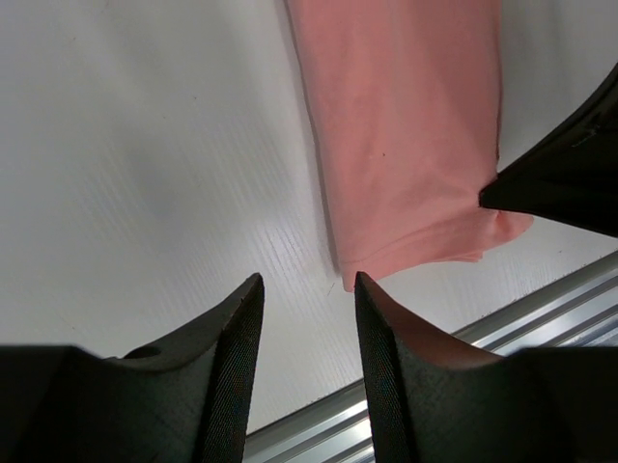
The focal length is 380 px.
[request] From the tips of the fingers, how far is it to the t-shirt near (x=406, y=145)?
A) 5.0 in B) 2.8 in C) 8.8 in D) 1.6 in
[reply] A
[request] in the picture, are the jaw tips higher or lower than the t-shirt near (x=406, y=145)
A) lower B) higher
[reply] A
